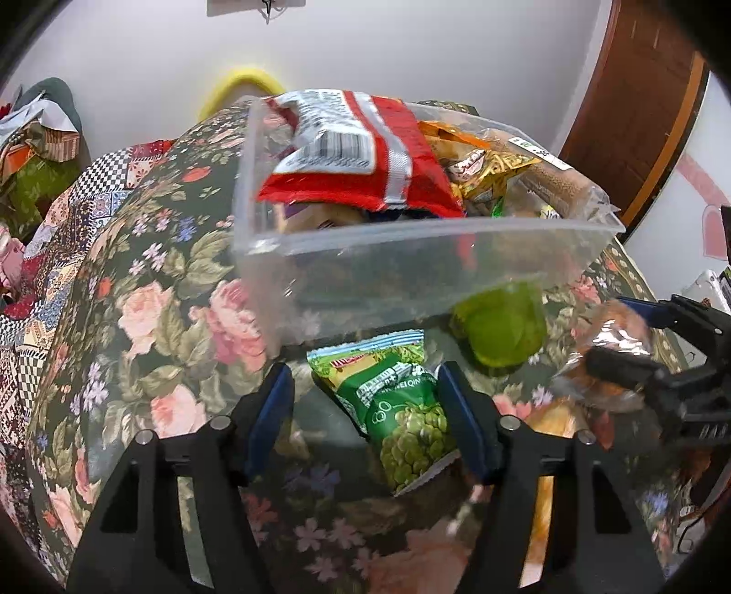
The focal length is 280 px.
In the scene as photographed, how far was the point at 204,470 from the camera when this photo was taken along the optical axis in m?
0.051

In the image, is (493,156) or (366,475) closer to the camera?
(366,475)

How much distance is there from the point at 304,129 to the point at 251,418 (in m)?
0.110

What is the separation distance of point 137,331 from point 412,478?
0.165 metres

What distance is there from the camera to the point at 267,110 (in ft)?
0.493

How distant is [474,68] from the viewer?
1.064m

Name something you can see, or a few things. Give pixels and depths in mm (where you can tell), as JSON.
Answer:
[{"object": "green pea packet", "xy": [402, 411], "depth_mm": 100}, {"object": "yellow packet", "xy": [494, 172], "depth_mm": 151}, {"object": "small green cup", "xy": [503, 329], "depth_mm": 119}, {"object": "flowered cloth", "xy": [137, 320], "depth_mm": 129}, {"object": "clear plastic box", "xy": [411, 256]}]

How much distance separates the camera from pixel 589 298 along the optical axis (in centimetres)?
18.3

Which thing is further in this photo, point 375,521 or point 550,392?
point 550,392

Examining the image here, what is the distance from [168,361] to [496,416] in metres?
0.156

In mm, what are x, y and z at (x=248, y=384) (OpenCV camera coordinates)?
(-59, 44, 126)

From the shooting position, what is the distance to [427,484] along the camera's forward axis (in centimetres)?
9.9

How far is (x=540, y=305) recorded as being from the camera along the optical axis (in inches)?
4.60

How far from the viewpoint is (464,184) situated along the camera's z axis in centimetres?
15.4

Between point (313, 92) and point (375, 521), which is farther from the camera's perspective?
point (313, 92)

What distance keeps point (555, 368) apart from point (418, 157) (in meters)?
0.141

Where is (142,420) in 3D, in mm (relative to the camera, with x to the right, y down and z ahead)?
(-116, 65, 100)

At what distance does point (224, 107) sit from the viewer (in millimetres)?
931
